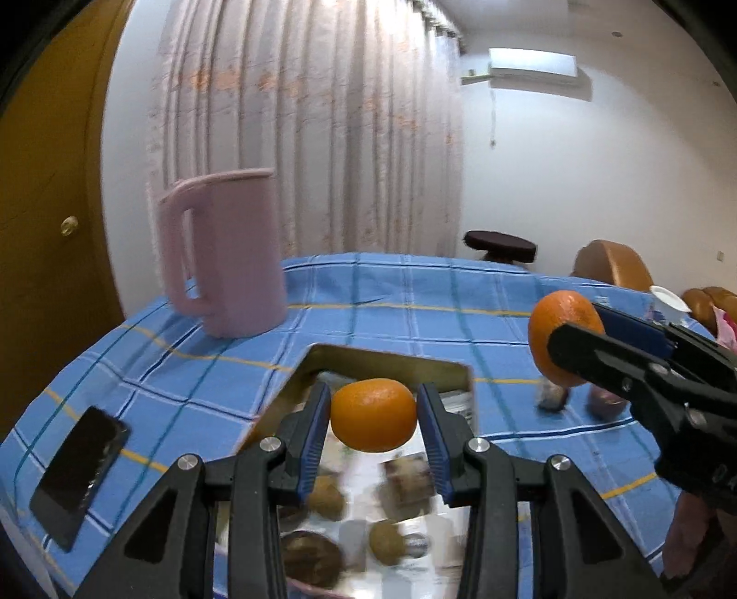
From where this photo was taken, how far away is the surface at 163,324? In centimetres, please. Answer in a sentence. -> From the viewpoint of this photo, the surface at 163,324 is 32.1 cm away.
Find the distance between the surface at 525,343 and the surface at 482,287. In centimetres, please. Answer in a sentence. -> The vector from the surface at 525,343 to the surface at 482,287 has a length of 12.3 cm.
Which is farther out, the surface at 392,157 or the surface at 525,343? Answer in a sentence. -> Of the pair the surface at 392,157 and the surface at 525,343, the one farther out is the surface at 392,157.
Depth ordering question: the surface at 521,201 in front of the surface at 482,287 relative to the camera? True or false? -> false
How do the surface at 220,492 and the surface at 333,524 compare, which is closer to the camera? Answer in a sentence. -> Comparing the surface at 220,492 with the surface at 333,524, the nearer to the camera is the surface at 220,492.
